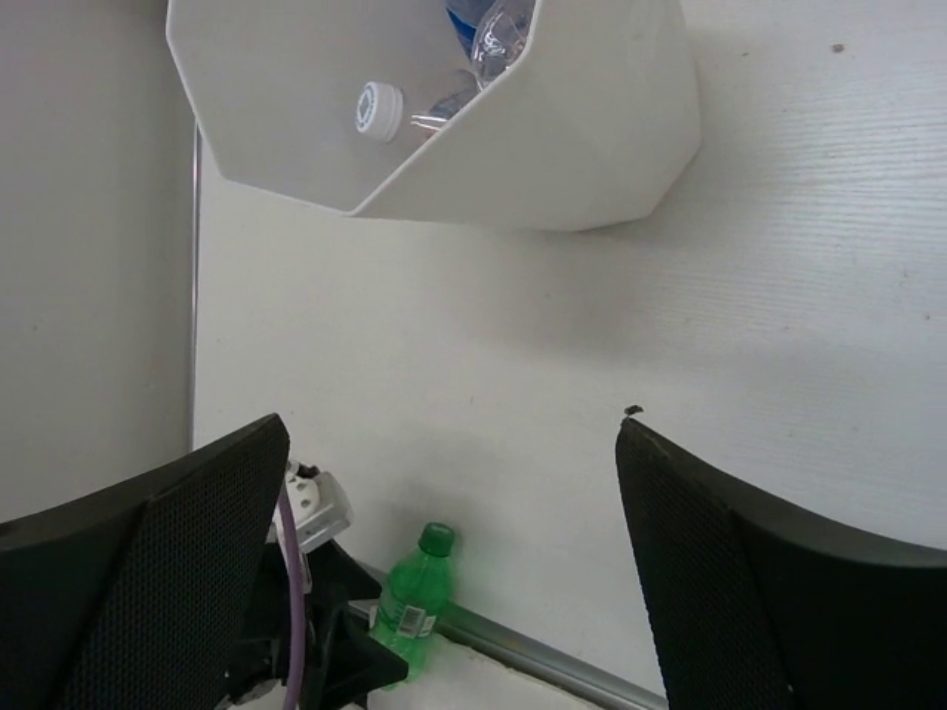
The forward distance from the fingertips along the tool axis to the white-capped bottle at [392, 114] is 22.3 cm.
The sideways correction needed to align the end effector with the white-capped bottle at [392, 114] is 3.9 cm left.
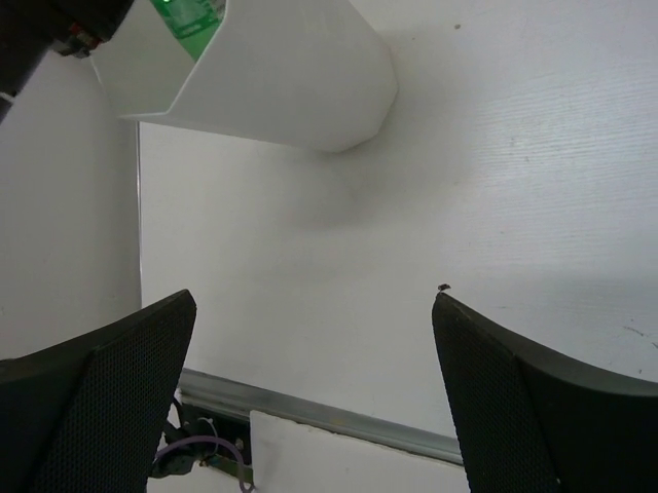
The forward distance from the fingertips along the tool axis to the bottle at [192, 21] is 31.3 cm.
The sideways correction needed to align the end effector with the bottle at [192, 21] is 12.1 cm left.
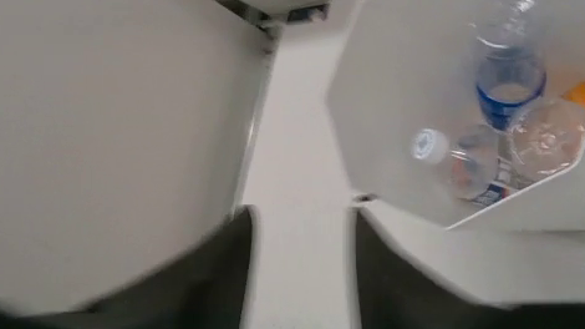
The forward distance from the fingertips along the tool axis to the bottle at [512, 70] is 24.0 cm.
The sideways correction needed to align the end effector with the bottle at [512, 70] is 16.5 cm right.
